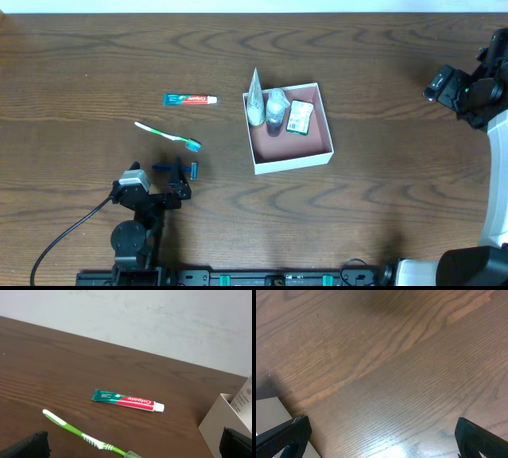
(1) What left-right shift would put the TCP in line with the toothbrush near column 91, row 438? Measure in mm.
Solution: Left by 61 mm.
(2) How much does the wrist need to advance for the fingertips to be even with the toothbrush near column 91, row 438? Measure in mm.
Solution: Approximately 135 mm.
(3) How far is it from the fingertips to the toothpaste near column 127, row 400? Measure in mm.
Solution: Approximately 270 mm.
